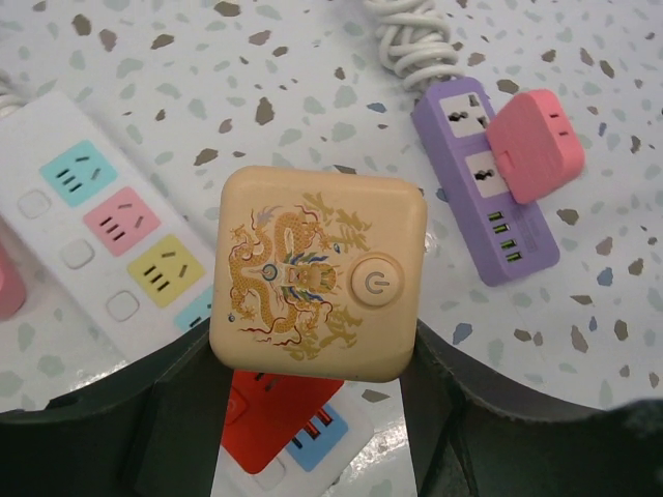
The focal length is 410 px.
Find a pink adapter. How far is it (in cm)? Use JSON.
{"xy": [535, 144], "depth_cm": 25.5}
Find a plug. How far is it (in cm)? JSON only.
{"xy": [167, 269], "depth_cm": 24.2}
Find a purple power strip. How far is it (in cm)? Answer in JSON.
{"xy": [508, 235], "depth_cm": 28.4}
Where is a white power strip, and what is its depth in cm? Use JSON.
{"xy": [97, 225], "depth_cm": 24.2}
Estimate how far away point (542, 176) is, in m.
0.256
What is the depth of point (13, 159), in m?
0.244
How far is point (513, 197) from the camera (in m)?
0.291
